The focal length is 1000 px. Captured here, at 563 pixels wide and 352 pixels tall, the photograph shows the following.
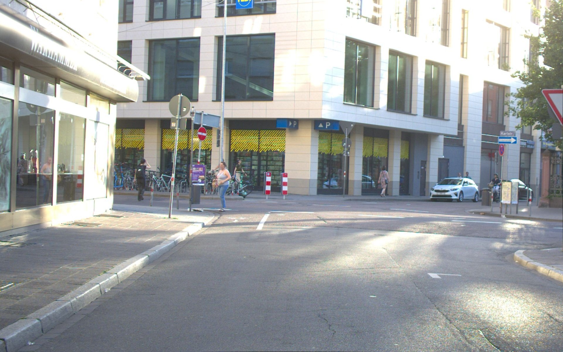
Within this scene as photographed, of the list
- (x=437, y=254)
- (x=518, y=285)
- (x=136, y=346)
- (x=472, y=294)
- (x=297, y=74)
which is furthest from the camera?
(x=297, y=74)

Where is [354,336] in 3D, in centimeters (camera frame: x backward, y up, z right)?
(-894, -145, 67)

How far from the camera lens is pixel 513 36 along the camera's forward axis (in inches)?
2966

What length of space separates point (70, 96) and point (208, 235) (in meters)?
5.28

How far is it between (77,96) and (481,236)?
33.9 feet

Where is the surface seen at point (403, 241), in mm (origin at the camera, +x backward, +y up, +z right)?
(-21149, -1443, 2612)

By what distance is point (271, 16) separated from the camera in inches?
2003

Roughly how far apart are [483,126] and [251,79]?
62.5ft

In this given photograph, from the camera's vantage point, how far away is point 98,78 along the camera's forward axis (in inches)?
843

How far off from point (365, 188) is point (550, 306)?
43304 millimetres

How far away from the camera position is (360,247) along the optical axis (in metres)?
18.7

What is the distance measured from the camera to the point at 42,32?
653 inches

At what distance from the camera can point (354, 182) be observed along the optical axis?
50.6 m

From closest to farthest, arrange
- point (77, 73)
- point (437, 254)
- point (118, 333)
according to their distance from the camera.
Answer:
point (118, 333)
point (437, 254)
point (77, 73)

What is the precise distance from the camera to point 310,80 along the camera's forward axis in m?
49.6

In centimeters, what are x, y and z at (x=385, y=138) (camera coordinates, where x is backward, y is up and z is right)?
(-5771, 197, 606)

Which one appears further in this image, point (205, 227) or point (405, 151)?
point (405, 151)

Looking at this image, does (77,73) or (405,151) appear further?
(405,151)

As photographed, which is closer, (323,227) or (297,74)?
(323,227)

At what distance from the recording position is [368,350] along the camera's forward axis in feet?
26.5

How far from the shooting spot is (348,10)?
50.0m

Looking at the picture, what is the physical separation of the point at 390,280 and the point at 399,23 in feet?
140

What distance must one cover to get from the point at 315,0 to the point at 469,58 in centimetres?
1720
